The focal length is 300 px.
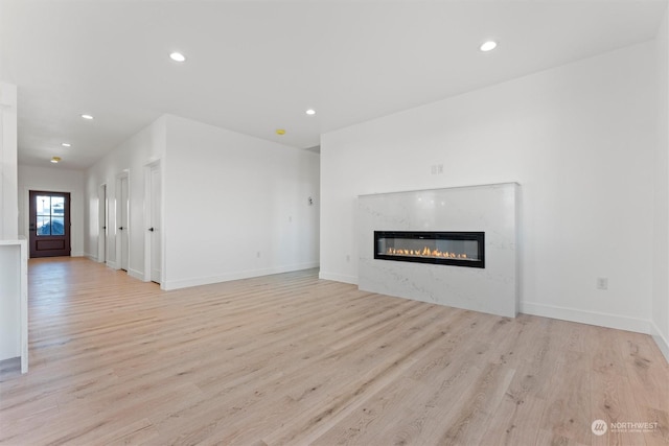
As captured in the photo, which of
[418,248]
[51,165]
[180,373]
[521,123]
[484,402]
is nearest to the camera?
[484,402]

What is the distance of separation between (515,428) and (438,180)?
10.2 ft

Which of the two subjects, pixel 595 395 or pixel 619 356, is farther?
pixel 619 356

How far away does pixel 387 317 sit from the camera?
3.25m

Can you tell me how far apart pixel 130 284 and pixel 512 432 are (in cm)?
554

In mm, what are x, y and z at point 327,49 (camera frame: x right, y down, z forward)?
(-65, -1660, 2893)

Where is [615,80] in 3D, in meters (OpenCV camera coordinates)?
(2.70, -1.37, 2.91)

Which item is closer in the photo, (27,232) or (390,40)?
(390,40)

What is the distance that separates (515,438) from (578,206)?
8.56ft

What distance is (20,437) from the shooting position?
141 centimetres

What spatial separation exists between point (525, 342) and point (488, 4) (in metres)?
2.71

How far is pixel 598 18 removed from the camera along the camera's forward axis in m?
2.43

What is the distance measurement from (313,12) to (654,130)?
3.17 meters

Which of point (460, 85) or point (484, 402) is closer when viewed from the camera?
point (484, 402)

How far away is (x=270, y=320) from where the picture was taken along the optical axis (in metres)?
3.14

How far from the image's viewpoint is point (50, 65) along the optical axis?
125 inches

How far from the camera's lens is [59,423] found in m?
1.51

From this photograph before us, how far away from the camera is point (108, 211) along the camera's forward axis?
7.46 metres

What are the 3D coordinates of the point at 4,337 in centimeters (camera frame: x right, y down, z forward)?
(-243, 85, 223)

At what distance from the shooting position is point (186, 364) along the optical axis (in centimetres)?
216

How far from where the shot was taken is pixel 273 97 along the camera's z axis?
398 cm

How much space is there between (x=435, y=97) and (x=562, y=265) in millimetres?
2485

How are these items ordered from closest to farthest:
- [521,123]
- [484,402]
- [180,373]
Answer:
[484,402]
[180,373]
[521,123]
